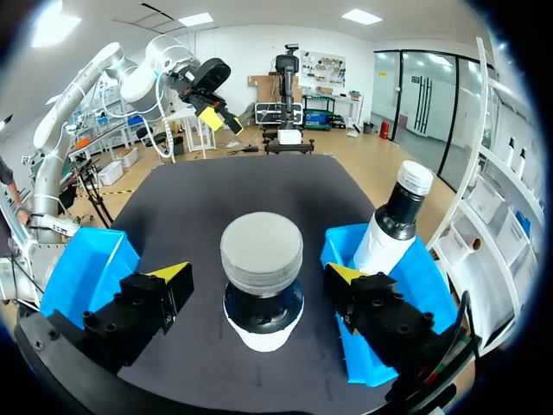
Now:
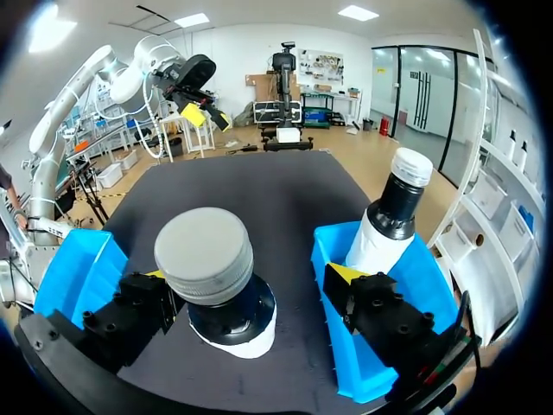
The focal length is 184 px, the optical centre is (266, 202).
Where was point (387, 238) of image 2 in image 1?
[392, 238]
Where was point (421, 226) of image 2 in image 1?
[421, 230]
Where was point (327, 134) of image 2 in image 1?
[327, 136]
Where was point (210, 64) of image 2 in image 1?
[225, 68]
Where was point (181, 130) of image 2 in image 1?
[182, 129]
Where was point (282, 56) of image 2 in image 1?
[285, 58]
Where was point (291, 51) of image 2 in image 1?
[295, 53]
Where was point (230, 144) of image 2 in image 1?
[231, 145]
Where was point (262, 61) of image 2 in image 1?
[264, 62]
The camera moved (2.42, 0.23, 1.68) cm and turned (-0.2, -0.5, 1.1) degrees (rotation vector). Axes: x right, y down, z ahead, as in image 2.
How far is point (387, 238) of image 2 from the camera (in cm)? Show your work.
Match in image 1: (392, 238)
Lens distortion: too large to triangulate
Depth ≈ 14.1 cm
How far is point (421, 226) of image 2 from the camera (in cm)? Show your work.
Match in image 1: (421, 230)
Lens distortion: too large to triangulate
Depth ≈ 125.7 cm
